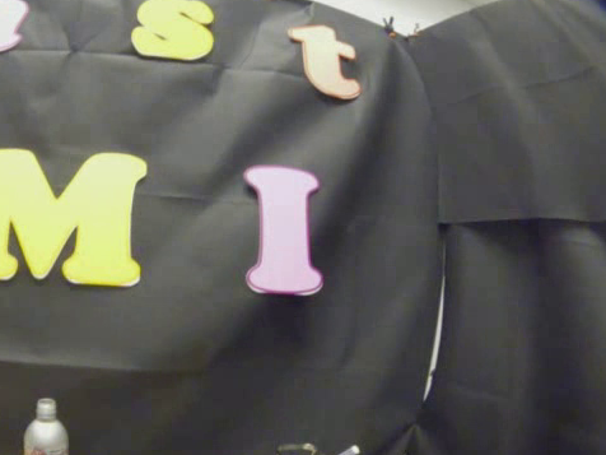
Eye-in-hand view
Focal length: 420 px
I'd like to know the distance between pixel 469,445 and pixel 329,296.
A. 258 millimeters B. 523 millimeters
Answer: B
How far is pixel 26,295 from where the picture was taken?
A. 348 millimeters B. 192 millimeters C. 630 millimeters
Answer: C
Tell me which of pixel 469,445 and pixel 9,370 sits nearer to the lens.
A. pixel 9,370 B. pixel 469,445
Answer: A
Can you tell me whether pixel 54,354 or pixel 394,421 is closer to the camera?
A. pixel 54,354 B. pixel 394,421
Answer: A
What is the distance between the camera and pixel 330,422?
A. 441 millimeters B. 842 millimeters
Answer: B
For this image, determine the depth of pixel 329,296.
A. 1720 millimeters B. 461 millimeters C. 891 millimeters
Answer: C
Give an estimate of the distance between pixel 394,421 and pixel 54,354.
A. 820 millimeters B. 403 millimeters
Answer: A
